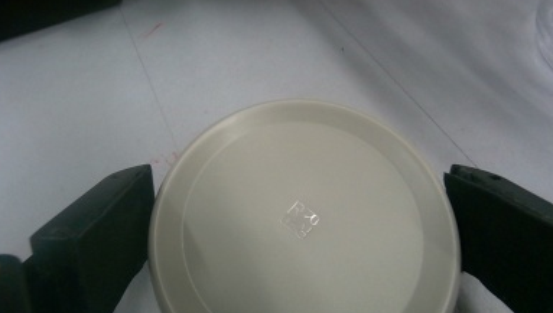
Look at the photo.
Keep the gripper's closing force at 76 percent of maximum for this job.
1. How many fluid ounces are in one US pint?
16 US fluid ounces
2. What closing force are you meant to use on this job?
You should use 76 percent of the maximum closing force.
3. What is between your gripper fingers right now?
A pale, round object that looks like a shallow plate or lid is between them.
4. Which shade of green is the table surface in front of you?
White
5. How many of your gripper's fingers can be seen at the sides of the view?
Two
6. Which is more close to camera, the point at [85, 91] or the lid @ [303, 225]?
lid @ [303, 225]
